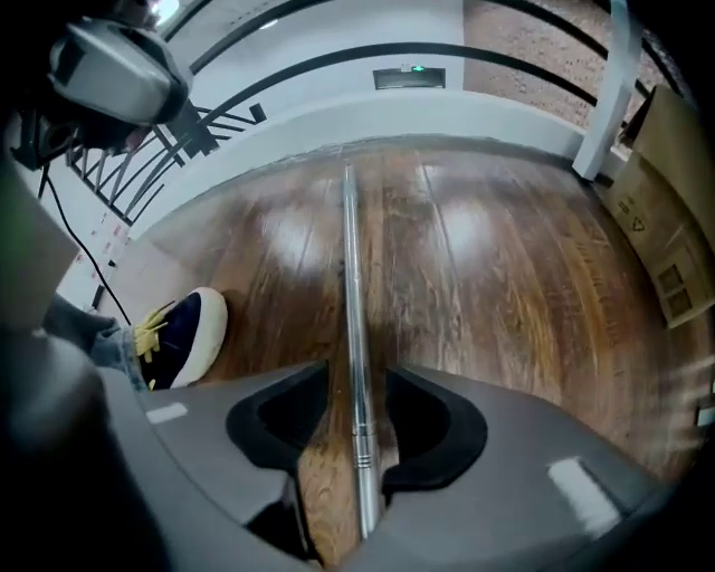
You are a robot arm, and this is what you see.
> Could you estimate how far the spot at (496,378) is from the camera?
11.0 cm.
